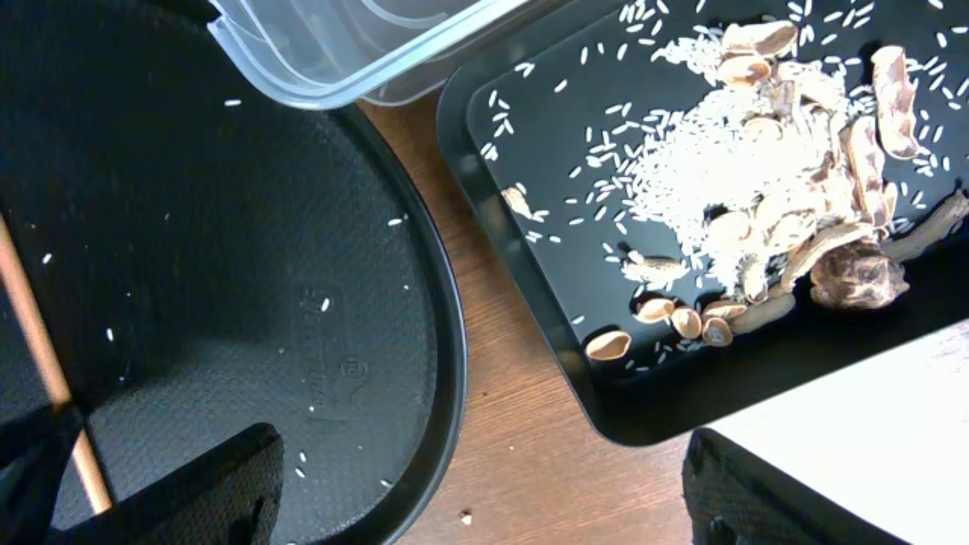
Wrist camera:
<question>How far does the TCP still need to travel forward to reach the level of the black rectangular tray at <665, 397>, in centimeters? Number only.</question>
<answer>12.7</answer>
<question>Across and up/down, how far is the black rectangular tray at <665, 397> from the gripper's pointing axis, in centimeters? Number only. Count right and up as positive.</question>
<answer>(9.2, -8.9)</answer>
